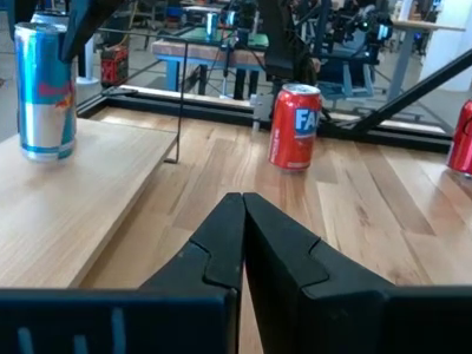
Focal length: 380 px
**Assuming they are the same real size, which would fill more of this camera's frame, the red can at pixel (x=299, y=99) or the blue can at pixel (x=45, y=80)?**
the blue can

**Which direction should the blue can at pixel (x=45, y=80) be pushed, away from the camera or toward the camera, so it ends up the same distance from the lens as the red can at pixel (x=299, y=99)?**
away from the camera

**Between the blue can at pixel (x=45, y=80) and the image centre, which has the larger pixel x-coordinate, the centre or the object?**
the centre

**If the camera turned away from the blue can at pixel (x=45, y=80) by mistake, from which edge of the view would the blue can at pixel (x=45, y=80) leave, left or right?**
left

